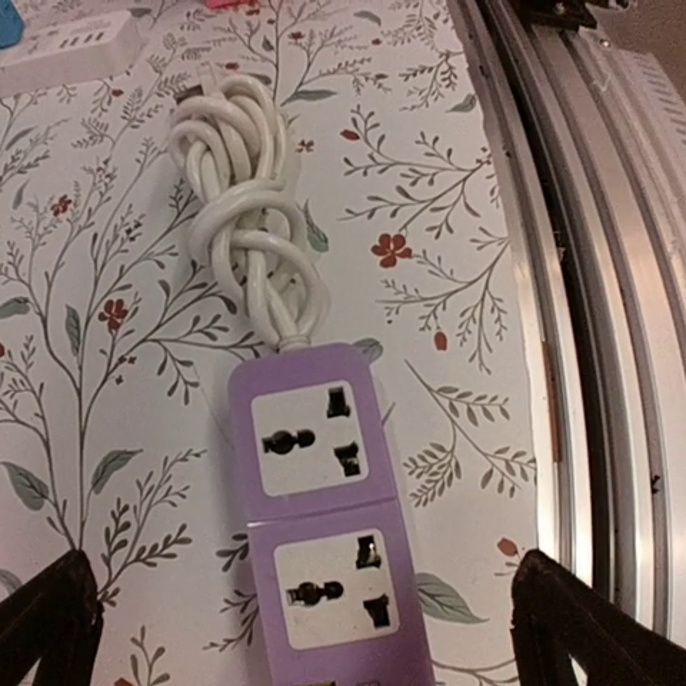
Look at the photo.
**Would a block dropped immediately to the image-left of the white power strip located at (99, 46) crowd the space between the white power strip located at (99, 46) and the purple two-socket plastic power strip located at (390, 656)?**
no

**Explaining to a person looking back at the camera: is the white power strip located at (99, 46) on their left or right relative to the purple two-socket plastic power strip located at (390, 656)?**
right

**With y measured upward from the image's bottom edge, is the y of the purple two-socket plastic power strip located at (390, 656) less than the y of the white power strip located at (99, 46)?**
yes

